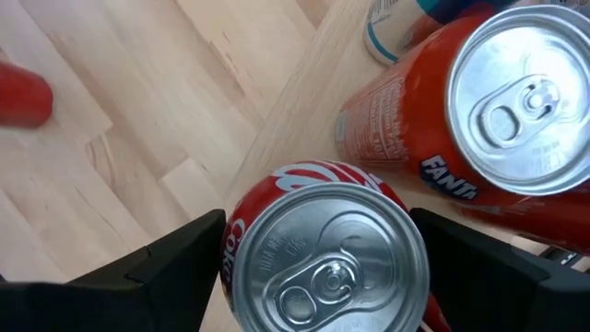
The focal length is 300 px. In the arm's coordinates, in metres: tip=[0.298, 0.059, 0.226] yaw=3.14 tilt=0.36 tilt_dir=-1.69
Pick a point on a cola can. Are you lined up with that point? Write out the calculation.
Cola can: pixel (318, 254)
Spot straight below the gripper: (321, 218)
Error right in the image: about -0.004 m
Error up in the image: about -0.005 m
Image right, in the arm's axes = (cos(yaw), sin(yaw)) = (cos(3.14), sin(3.14)) = (-1.000, 0.002)
Image up, in the arm's axes = (-sin(yaw), cos(yaw)) = (-0.002, -1.000)
Move = error right * image right + error up * image up = -0.004 * (-1.000, 0.002) + (-0.005) * (-0.002, -1.000) = (0.004, 0.005) m
Goal = tip + move = (0.298, 0.059) + (0.004, 0.005) = (0.302, 0.064) m
Length of the move = sqrt(0.004^2 + 0.005^2) = 0.006 m
Lined up (within 0.02 m)? 0.006 < 0.02, so yes
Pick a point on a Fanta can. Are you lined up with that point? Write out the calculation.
Fanta can: pixel (461, 121)
Spot straight below the gripper: (321, 218)
Error right in the image: about 0.037 m
Error up in the image: about 0.031 m
Image right, in the arm's axes = (cos(yaw), sin(yaw)) = (cos(3.14), sin(3.14)) = (-1.000, 0.002)
Image up, in the arm's axes = (-sin(yaw), cos(yaw)) = (-0.002, -1.000)
Move = error right * image right + error up * image up = 0.037 * (-1.000, 0.002) + 0.031 * (-0.002, -1.000) = (-0.037, -0.031) m
Goal = tip + move = (0.298, 0.059) + (-0.037, -0.031) = (0.261, 0.028) m
Length of the move = sqrt((-0.037)^2 + (-0.031)^2) = 0.048 m
Lined up (within 0.02 m)? 0.048 >= 0.02, so no
